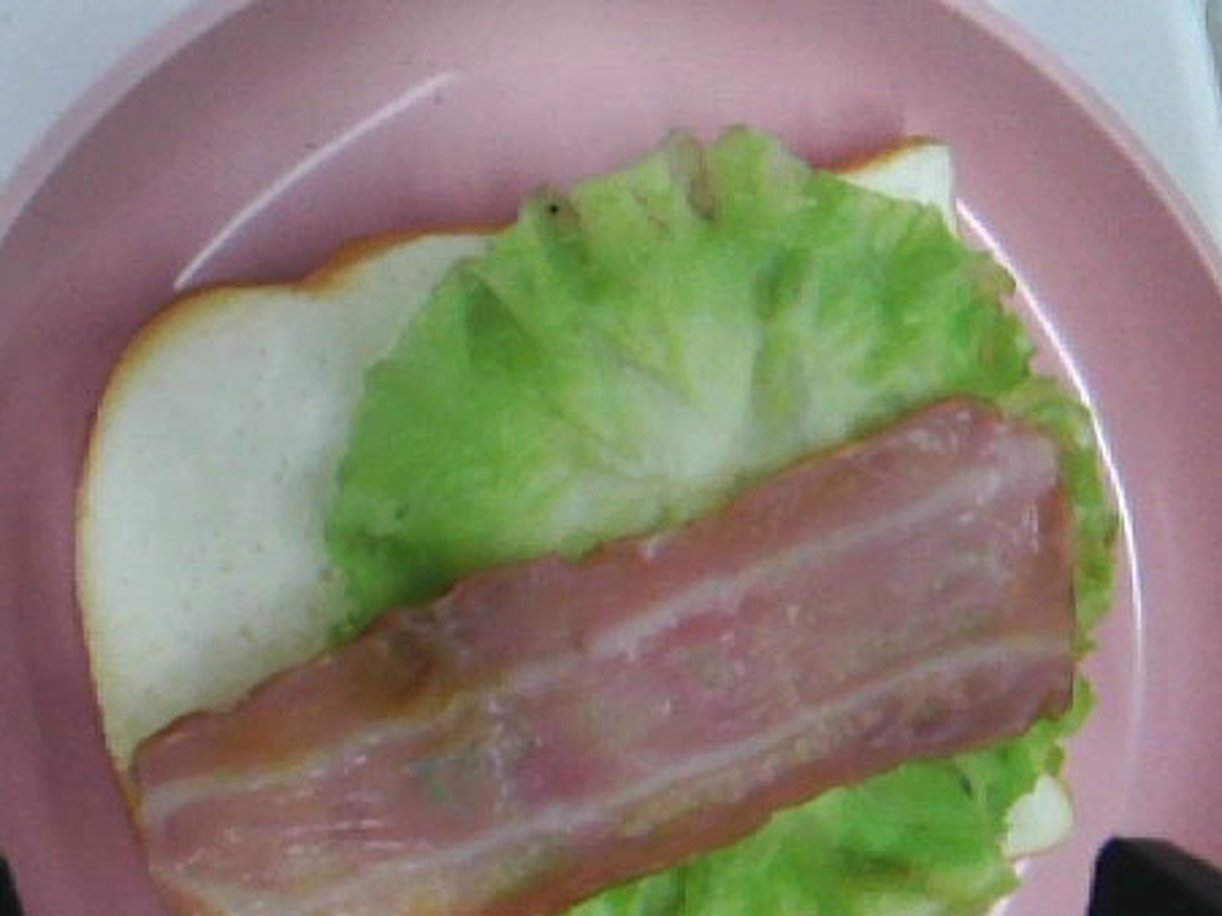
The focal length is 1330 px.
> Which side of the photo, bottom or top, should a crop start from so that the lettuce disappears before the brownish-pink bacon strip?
top
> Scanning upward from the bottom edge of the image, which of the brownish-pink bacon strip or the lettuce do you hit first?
the brownish-pink bacon strip
